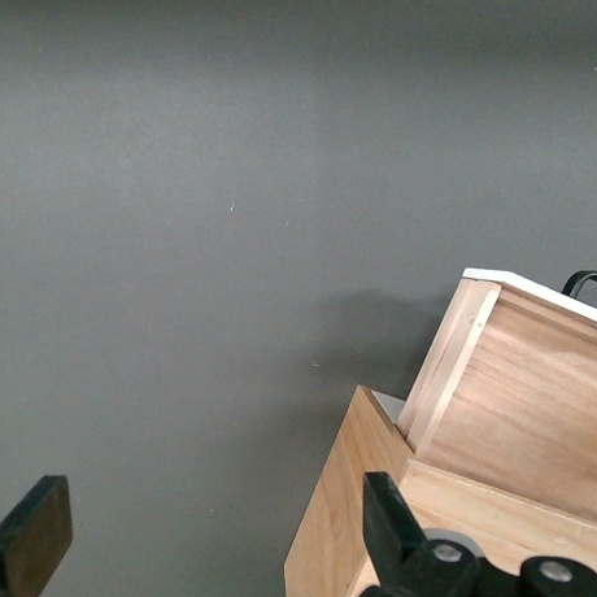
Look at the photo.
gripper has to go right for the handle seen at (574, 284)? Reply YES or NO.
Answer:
YES
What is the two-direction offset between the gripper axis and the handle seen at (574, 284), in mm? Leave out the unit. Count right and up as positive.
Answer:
[287, 66]
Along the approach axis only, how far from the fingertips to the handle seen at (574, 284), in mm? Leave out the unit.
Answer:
270
